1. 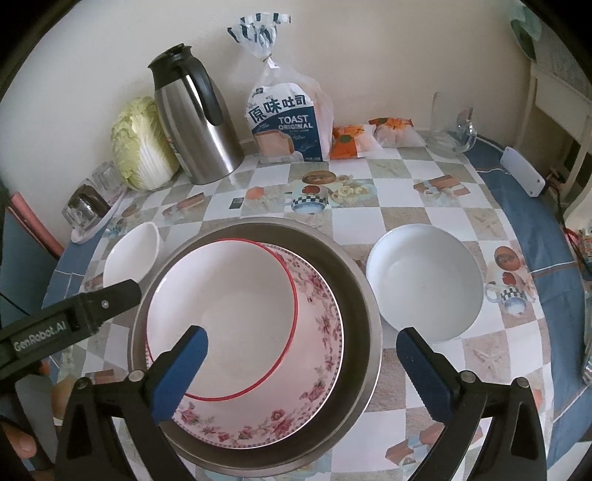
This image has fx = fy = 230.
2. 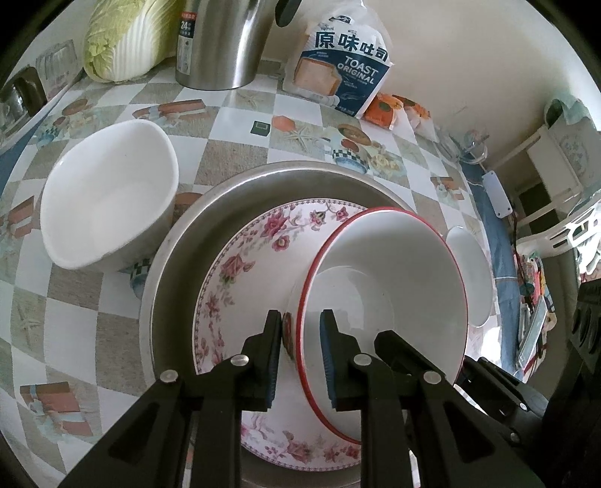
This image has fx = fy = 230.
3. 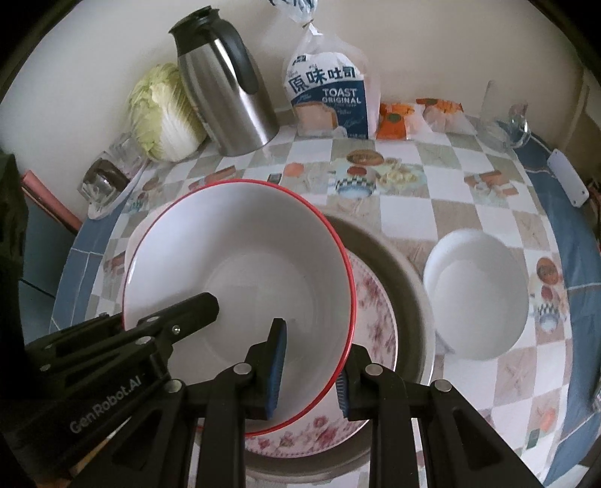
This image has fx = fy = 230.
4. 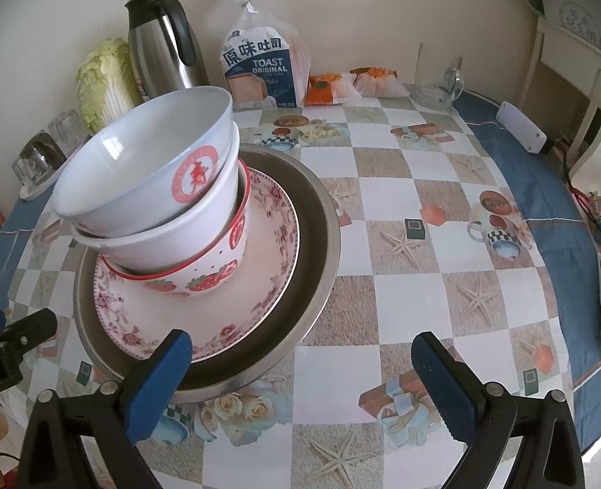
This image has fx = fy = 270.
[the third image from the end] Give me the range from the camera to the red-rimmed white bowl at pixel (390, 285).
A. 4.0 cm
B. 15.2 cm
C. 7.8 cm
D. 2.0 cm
B. 15.2 cm
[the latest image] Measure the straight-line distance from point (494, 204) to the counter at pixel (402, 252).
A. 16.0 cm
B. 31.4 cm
A. 16.0 cm
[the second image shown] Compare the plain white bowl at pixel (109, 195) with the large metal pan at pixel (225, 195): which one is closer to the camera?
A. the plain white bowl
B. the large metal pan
B. the large metal pan
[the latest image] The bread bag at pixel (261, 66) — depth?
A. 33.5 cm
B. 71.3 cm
A. 33.5 cm
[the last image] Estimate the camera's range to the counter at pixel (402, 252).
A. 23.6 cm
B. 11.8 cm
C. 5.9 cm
A. 23.6 cm
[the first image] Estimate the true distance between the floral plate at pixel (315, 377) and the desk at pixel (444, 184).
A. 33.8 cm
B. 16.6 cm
A. 33.8 cm
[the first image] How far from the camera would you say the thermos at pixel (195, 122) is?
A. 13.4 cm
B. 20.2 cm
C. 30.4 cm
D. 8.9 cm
C. 30.4 cm
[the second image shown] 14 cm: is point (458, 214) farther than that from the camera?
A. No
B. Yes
B. Yes
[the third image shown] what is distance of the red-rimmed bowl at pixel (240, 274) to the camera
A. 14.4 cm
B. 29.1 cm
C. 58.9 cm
A. 14.4 cm
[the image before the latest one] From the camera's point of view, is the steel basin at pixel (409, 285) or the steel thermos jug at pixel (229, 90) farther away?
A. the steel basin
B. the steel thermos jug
B. the steel thermos jug
